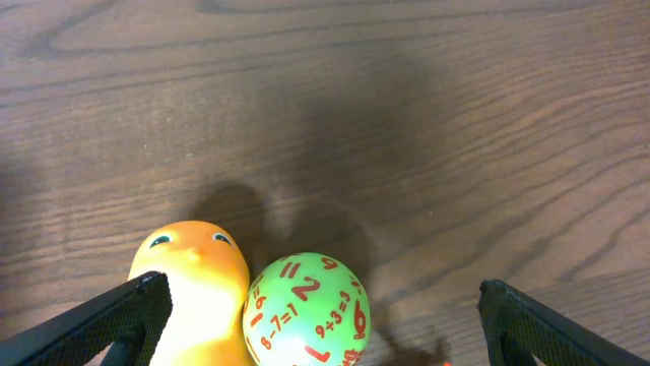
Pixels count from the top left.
how much further forward from the jaw tips to the yellow duck
Answer in millimetres. Just the number. Answer: 56
how much further forward from the jaw tips to the green numbered ball
Answer in millimetres. Just the number. Answer: 39
For the green numbered ball, what's the left/right correction for the gripper (millimetres)? Answer: left 7
is the yellow duck on the gripper's right side Answer: No.
